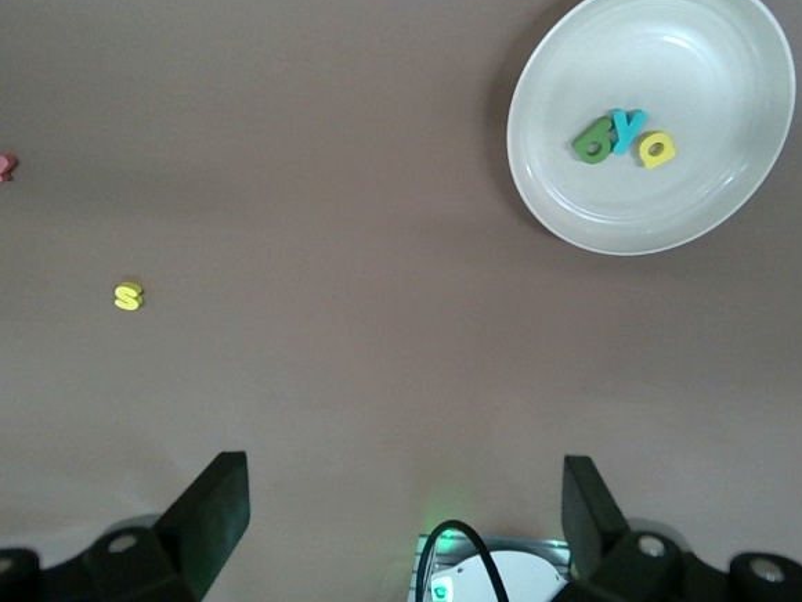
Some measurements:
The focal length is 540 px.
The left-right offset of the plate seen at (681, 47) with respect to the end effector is 0.175m to the right.
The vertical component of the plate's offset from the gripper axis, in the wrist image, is 0.189m up.
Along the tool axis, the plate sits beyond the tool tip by 0.223m.
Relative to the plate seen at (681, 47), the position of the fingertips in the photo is lower.
